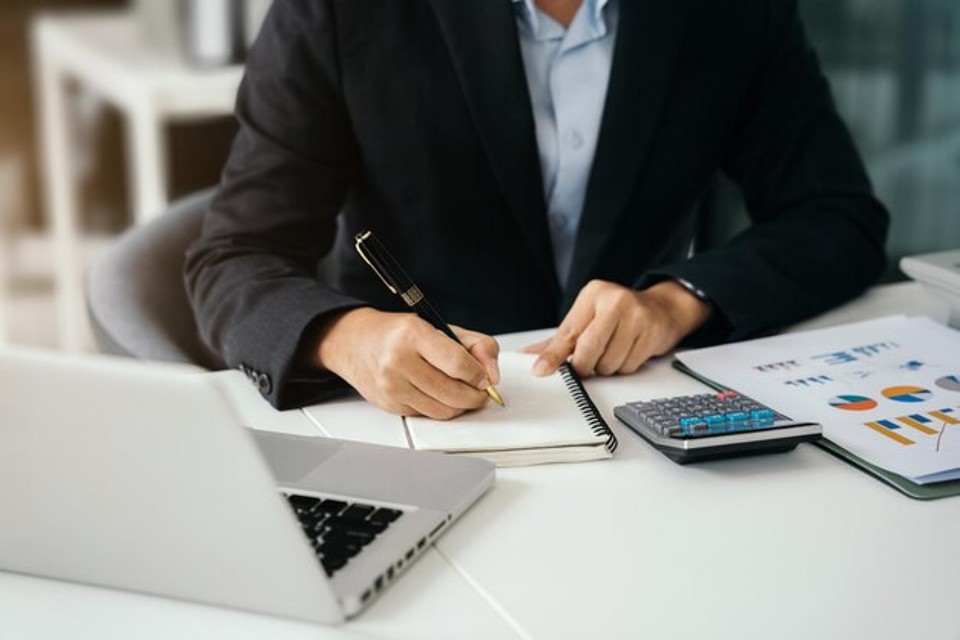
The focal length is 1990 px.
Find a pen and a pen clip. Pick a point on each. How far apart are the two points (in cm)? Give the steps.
Pen: pixel (405, 289), depth ≈ 135.5 cm
Pen clip: pixel (370, 261), depth ≈ 134.6 cm
Difference across the image ≈ 3.0 cm
Depth difference = 135.5 - 134.6 = 0.9 cm
Straight-line distance = sqrt(difference across the image^2 + depth difference^2) = sqrt(3.0^2 + 0.9^2) = 3.1 cm
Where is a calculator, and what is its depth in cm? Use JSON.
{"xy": [713, 427], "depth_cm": 125.9}
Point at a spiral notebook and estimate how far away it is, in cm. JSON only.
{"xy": [523, 421], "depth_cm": 129.9}
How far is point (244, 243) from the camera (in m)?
1.582
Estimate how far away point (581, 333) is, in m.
1.416
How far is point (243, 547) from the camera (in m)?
1.062
